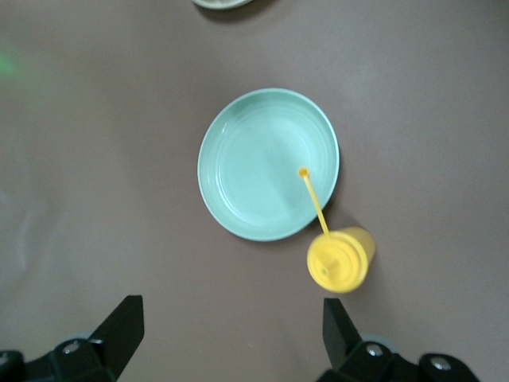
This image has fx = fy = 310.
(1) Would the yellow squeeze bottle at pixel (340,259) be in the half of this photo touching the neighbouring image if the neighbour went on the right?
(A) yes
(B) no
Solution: (A) yes
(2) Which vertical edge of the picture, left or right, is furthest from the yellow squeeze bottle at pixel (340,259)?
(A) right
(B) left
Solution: (B) left
